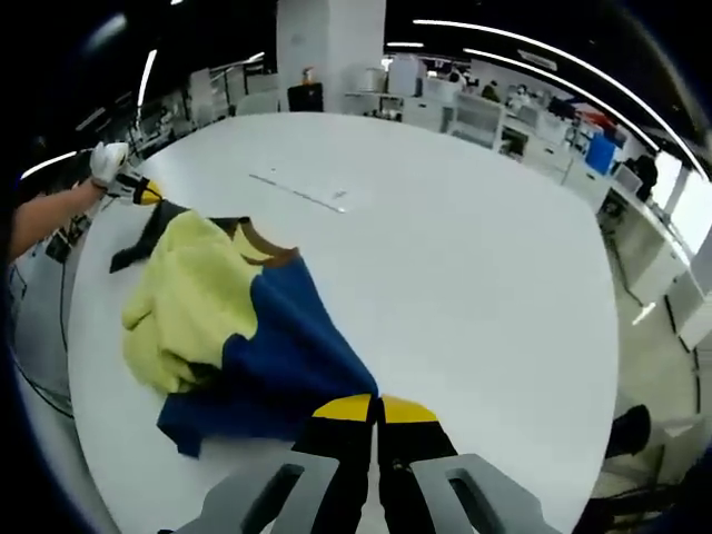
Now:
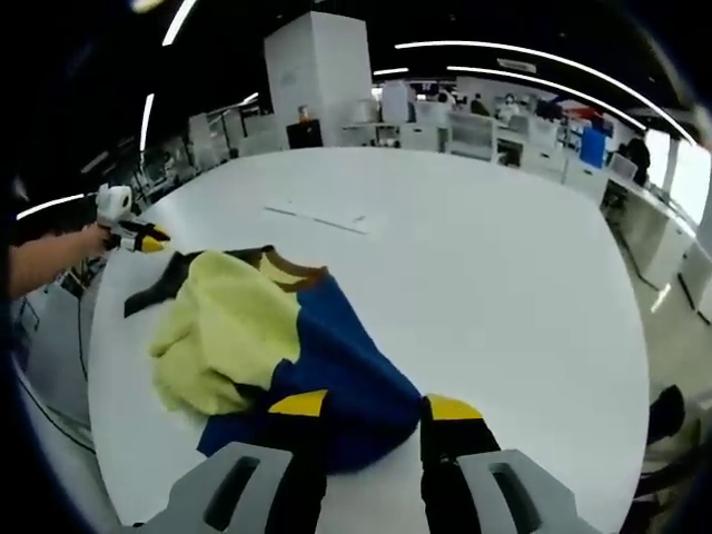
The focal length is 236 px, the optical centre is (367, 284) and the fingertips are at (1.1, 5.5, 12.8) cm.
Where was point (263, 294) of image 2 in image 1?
[229, 269]
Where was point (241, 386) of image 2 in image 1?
[194, 364]
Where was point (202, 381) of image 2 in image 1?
[163, 356]
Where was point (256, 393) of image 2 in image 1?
[210, 371]
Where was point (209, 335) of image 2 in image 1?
[169, 310]
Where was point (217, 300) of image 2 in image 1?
[186, 274]
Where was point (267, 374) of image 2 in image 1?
[218, 352]
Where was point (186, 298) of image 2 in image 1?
[157, 265]
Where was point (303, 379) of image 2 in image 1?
[256, 361]
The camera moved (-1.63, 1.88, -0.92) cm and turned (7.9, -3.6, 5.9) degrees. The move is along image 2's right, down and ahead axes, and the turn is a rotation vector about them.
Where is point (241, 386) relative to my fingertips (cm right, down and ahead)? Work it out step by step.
Same point in image 1: (194, 364)
Lens distortion: too large to triangulate
Depth ≈ 14.2 cm
Right of the camera ≈ -9.1 cm
Down from the camera ≈ 7.4 cm
Offset = (right, down, depth) − fingertips = (-9.1, 7.4, 14.2) − (1.1, 5.5, 12.8) = (-10.2, 1.9, 1.4) cm
Would closing now pinch that exact spot? no
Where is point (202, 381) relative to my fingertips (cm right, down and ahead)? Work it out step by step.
Same point in image 1: (163, 356)
Lens distortion: too large to triangulate
Depth ≈ 15.1 cm
Right of the camera ≈ -14.0 cm
Down from the camera ≈ 8.2 cm
Offset = (right, down, depth) − fingertips = (-14.0, 8.2, 15.1) − (1.1, 5.5, 12.8) = (-15.1, 2.7, 2.3) cm
Would closing now pinch that exact spot? no
